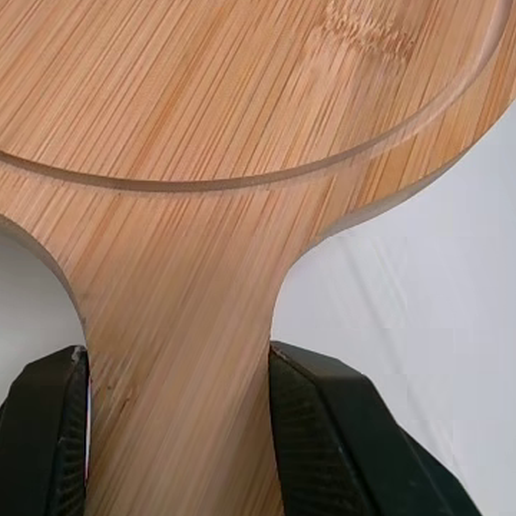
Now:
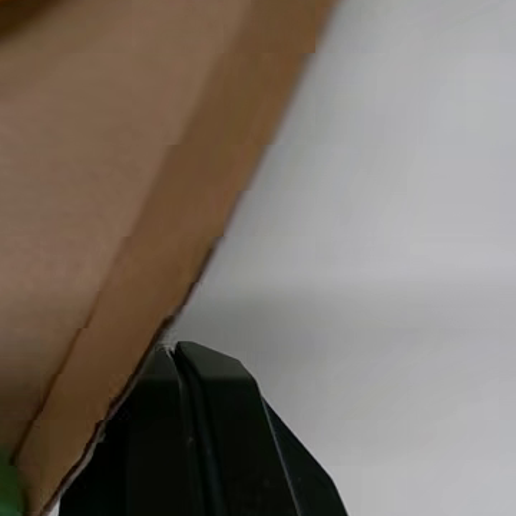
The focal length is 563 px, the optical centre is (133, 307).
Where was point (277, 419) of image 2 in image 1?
on the gripper
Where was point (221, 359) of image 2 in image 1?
on the gripper
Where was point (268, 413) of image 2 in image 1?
on the gripper
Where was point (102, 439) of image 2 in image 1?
on the gripper
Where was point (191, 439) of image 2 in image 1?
on the gripper
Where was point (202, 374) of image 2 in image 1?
on the gripper
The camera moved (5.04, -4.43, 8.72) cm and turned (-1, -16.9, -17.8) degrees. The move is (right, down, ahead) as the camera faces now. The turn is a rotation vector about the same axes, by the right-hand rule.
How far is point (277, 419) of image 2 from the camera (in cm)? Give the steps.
Match in image 1: it moves with the camera, so can't triangulate
Depth ~ 7.3 cm
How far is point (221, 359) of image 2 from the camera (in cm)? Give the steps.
Match in image 1: it moves with the camera, so can't triangulate
Depth ~ 8.3 cm
